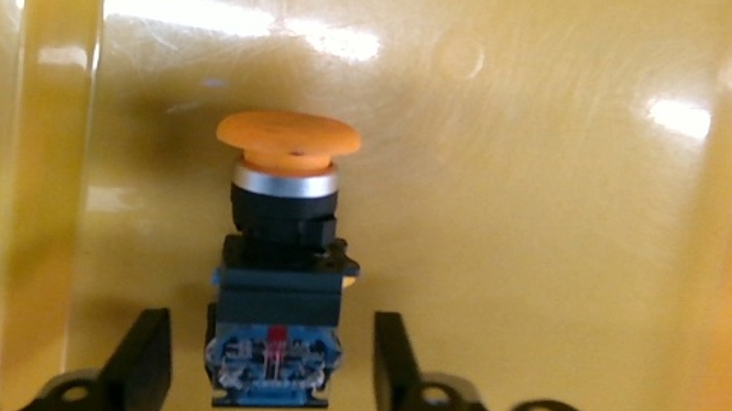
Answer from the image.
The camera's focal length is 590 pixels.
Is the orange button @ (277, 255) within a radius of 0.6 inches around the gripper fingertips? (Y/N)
N
